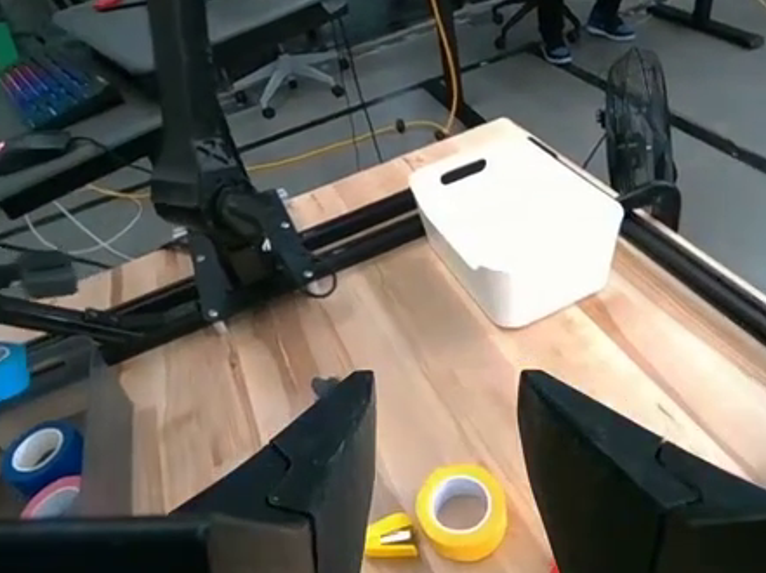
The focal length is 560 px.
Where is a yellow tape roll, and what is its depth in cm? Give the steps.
Position in the image: (462, 480)
Endpoints: (461, 466), (461, 561)
Span in the image = 561 − 466 = 95 px
Physical span ≈ 6.1 cm
Distance from the camera = focal length × physical span ÷ span in the image = 560 × 6.1 ÷ 95 = 36.0 cm
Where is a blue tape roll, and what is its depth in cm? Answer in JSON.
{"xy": [40, 459], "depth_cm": 47.8}
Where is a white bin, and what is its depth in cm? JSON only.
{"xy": [520, 219], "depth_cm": 55.1}
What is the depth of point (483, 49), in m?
3.047
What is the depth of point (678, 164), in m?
2.033
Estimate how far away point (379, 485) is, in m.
0.426
